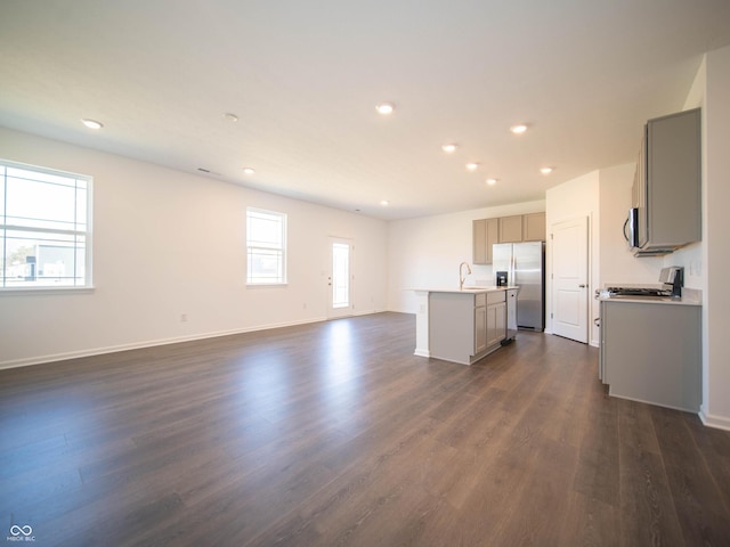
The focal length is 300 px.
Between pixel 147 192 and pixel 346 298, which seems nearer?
pixel 147 192

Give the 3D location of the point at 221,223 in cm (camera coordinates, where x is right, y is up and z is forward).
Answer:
(-267, 93, 555)

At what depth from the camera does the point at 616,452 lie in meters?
1.95

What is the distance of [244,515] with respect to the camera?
4.70ft

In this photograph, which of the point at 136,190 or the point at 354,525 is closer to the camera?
the point at 354,525

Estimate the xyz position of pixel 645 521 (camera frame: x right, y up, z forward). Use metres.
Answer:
(1.32, -1.17, 1.41)

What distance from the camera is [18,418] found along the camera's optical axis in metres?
2.38

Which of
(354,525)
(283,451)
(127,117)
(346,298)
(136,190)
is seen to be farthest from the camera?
(346,298)

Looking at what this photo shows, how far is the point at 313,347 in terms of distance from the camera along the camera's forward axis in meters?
4.69

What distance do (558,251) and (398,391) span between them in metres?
4.51

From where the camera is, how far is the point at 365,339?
208 inches

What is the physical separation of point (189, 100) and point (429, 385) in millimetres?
3751

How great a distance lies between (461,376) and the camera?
3.38m

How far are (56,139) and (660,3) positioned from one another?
6207 mm

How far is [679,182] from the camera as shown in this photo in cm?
246

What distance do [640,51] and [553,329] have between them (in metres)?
4.69

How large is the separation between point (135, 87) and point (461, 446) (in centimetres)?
407

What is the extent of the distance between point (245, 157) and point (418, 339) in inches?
144

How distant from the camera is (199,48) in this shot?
7.40 feet

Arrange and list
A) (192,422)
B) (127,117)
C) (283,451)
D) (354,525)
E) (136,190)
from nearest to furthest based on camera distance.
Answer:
(354,525)
(283,451)
(192,422)
(127,117)
(136,190)

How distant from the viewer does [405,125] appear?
11.1 feet

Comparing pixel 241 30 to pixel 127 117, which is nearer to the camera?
pixel 241 30

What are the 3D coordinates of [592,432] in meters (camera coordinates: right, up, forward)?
(1.68, -1.18, 2.20)
